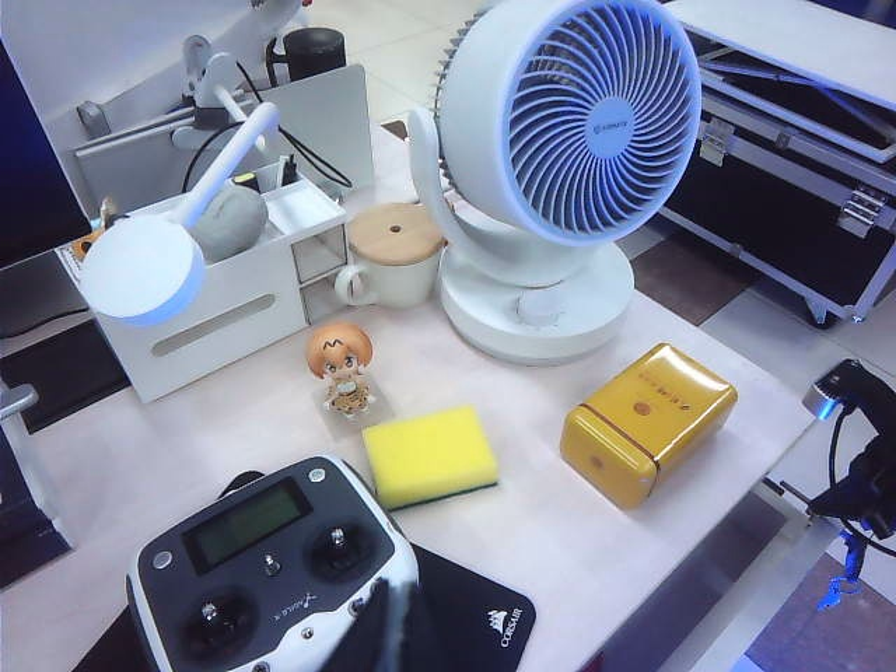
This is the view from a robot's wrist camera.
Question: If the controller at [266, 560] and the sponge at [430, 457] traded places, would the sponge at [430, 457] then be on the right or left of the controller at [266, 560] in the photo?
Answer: left

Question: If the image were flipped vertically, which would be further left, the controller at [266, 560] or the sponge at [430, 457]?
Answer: the controller

